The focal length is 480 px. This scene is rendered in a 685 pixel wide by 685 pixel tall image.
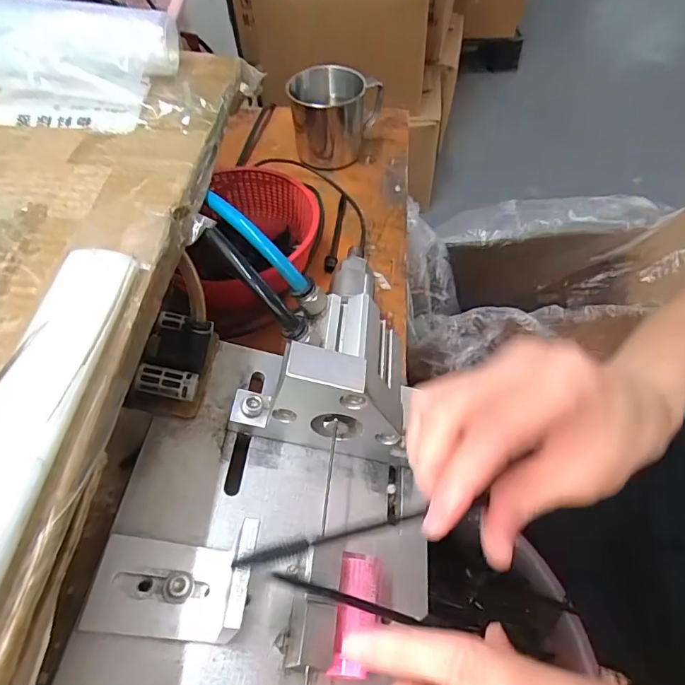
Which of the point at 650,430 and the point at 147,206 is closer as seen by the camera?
the point at 650,430

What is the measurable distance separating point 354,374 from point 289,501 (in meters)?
0.080

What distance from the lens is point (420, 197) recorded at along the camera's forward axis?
5.649 ft

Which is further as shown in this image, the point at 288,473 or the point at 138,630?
the point at 288,473

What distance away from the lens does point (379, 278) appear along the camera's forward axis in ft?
1.287

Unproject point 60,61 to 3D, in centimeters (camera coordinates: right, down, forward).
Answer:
(-15.5, -15.4, 27.0)

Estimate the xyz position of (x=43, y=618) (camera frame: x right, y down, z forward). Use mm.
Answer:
(-88, 81, 138)

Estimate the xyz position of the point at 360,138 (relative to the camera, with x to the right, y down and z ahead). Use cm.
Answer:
(1.9, -21.3, 50.5)

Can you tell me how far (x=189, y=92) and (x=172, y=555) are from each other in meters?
0.251

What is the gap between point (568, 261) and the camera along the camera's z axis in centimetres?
87.9

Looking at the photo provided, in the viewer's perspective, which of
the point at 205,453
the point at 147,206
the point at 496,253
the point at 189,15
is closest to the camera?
the point at 147,206

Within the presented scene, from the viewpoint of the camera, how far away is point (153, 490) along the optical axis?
23.0cm

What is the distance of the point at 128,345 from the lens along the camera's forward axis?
18.6 cm

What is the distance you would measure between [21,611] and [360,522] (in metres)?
0.156

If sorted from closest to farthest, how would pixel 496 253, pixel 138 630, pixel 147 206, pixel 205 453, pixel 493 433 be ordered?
pixel 493 433, pixel 138 630, pixel 147 206, pixel 205 453, pixel 496 253

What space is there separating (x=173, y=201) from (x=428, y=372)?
56.0 centimetres

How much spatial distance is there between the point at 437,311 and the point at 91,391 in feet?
1.988

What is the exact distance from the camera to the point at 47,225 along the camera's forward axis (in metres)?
0.218

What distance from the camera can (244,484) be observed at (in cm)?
24.4

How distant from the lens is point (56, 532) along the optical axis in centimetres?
14.4

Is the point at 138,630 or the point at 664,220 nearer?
the point at 138,630

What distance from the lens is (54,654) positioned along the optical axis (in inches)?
7.71

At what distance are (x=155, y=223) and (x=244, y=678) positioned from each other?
201 millimetres
